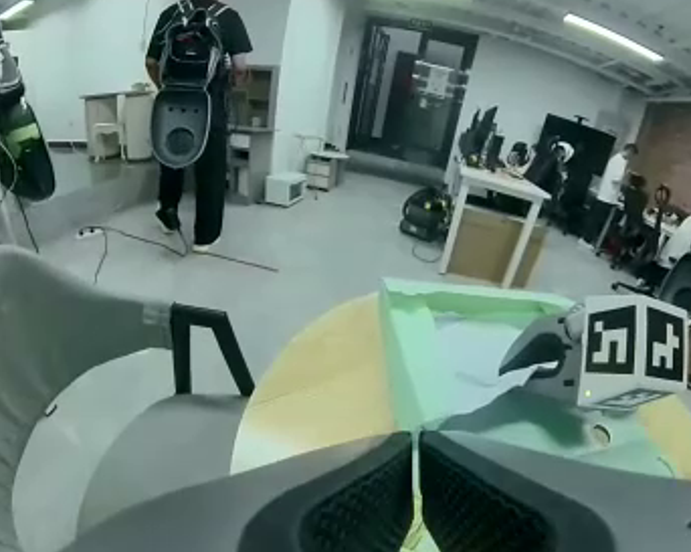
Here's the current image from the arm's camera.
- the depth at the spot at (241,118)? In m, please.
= 2.851
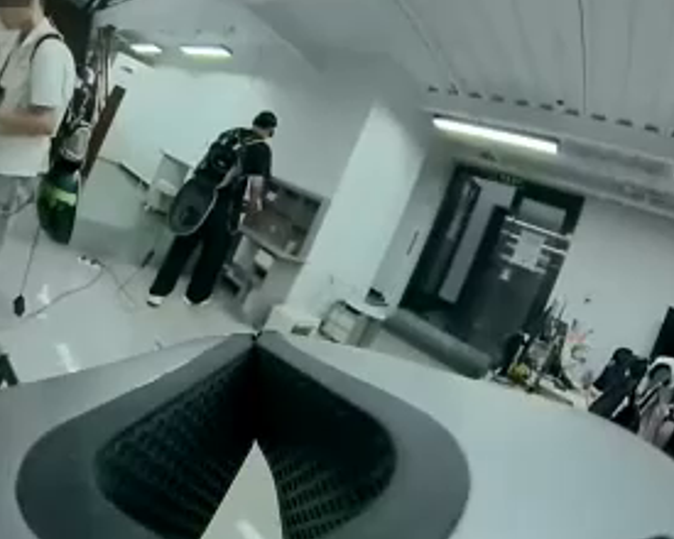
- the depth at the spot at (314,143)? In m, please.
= 3.445
